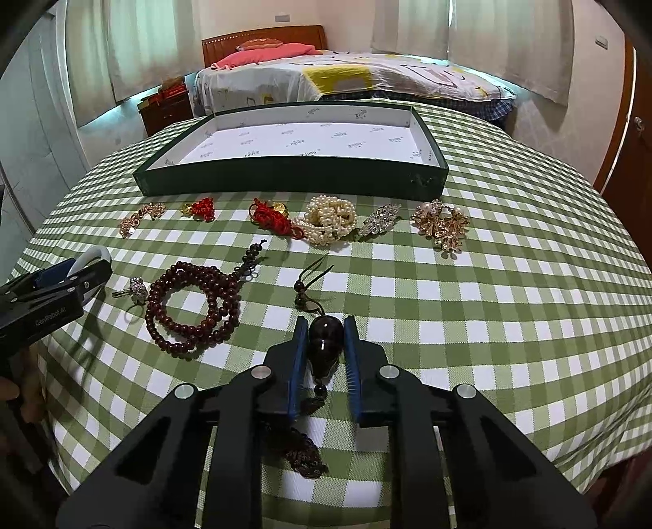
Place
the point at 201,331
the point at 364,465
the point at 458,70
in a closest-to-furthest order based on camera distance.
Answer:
the point at 364,465
the point at 201,331
the point at 458,70

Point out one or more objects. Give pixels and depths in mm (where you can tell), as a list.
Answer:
- brown bead necklace (192,305)
- gold brooch (442,223): 176 mm
- pearl strand (327,219)
- dark gourd-shaped pendant (325,339): 111 mm
- silver ring (136,287)
- crystal brooch (377,219): 177 mm

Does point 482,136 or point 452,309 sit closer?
point 452,309

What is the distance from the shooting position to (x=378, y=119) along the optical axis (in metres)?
0.331

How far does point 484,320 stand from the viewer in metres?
0.127

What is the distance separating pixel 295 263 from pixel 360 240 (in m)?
0.048

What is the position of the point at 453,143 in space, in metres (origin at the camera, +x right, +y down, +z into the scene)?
(0.186, -0.175, 0.304)

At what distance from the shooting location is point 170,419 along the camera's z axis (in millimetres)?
51

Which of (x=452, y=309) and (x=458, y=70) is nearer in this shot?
(x=452, y=309)

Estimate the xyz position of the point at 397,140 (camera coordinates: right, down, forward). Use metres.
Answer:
(0.093, -0.158, 0.290)

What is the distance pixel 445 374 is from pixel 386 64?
112.6 cm

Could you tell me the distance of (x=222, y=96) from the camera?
1.107 m

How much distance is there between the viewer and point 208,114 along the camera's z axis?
157.3 centimetres

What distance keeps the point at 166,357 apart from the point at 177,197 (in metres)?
0.183

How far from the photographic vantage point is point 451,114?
46.4 cm

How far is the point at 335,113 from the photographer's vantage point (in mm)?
335

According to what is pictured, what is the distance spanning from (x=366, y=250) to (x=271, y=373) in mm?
112

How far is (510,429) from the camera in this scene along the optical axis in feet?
0.146
